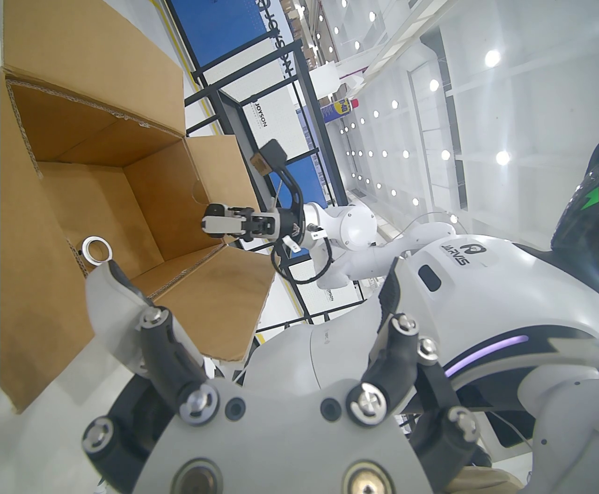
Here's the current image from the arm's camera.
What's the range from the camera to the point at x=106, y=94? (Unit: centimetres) 25.1 centimetres.
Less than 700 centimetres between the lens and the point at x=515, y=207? Yes.
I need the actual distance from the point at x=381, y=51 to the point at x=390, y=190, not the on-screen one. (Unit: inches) 127.2 inches.
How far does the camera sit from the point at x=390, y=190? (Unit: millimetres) 6224 millimetres.
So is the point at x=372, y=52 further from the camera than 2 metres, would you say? Yes.
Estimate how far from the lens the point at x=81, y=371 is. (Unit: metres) 0.290 metres.
